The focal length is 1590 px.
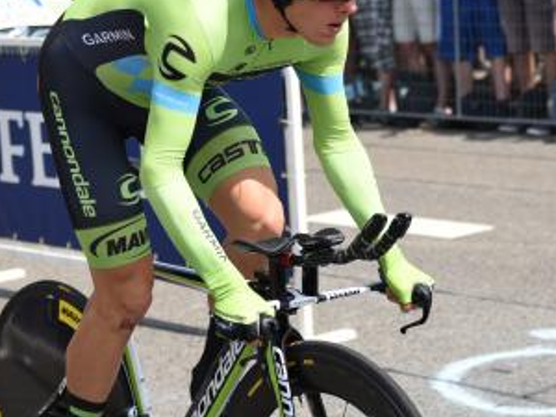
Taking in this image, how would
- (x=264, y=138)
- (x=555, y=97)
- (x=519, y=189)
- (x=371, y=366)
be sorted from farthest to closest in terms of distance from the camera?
(x=555, y=97)
(x=519, y=189)
(x=264, y=138)
(x=371, y=366)

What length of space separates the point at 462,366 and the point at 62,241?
2.70 meters

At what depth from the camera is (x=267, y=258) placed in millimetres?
4064

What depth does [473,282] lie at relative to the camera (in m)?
8.40

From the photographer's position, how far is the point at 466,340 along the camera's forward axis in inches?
287

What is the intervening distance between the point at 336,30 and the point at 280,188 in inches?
153

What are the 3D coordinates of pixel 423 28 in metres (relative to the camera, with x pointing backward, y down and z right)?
(-14.21, -1.60, 1.30)

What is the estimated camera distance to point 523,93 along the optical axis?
1362 cm

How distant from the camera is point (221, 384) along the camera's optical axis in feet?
13.8

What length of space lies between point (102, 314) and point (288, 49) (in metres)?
0.93

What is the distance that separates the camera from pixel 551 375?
665 centimetres

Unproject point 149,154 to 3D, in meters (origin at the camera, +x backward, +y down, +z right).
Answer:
(-3.92, -0.13, -0.32)

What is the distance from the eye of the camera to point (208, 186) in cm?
455

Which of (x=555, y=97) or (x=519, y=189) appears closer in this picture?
(x=519, y=189)

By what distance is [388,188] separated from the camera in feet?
37.4

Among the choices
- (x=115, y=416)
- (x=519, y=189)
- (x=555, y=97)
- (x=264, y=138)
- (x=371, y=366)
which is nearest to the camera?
(x=371, y=366)

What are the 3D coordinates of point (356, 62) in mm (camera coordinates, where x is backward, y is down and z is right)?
(-15058, -1383, 747)

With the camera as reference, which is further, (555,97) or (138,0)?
(555,97)

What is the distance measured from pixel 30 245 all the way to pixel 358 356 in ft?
17.6

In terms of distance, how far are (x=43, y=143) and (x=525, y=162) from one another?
4689 millimetres

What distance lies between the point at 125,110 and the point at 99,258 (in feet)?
1.37

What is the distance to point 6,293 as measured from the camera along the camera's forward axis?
895cm

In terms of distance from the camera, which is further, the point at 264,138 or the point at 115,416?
the point at 264,138
